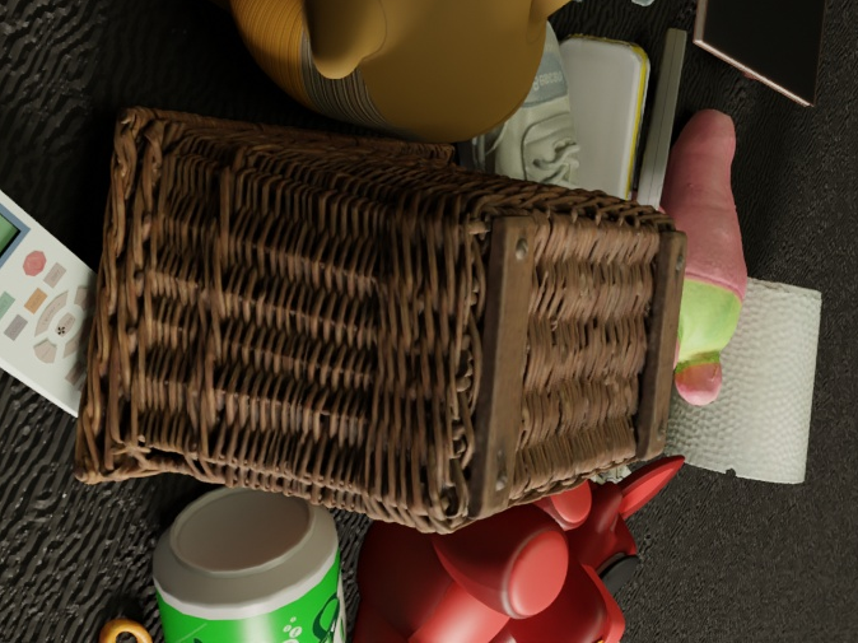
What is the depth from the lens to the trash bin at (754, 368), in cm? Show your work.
Edge pixels: (758, 279), (736, 477)
True span across the view ≈ 17.2 cm
Apparent span = √((758 − 736)² + (477 − 279)²) = 199 px
Focal length ≈ 1170 px
Distance = focal length × true span / apparent span = 1170 × 17.2 / 199 = 101.1 cm
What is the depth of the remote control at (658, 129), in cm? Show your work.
Edge pixels: (679, 28), (646, 205)
True span across the view ≈ 12.7 cm
Apparent span = √((679 − 646)² + (205 − 28)²) = 180 px
Distance = focal length × true span / apparent span = 1170 × 12.7 / 180 = 82.5 cm
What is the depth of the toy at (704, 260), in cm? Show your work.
Edge pixels: (693, 115), (716, 398)
True span across the view ≈ 22.1 cm
Apparent span = √((716 − 693)² + (398 − 115)²) = 284 px
Distance = focal length × true span / apparent span = 1170 × 22.1 / 284 = 91.0 cm
